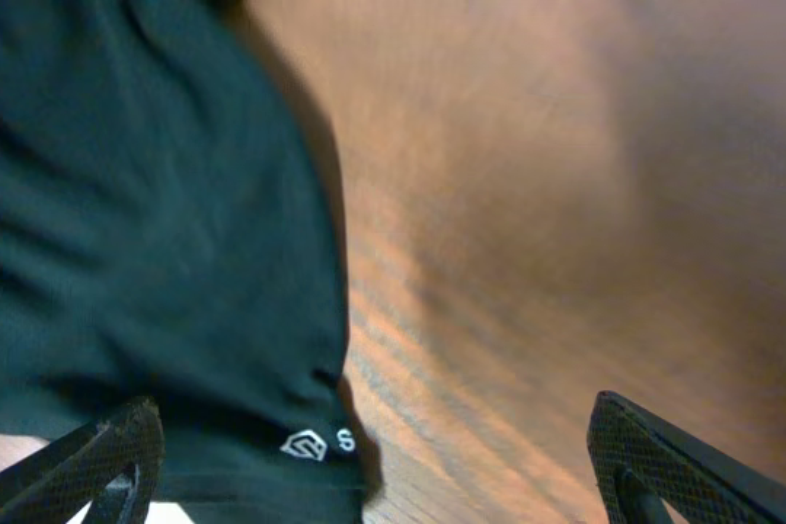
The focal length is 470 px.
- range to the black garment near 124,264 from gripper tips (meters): 0.18
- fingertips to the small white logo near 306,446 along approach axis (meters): 0.08
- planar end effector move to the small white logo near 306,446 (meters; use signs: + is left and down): (0.03, 0.09)
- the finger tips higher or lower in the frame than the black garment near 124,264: lower
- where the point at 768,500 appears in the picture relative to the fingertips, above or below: below
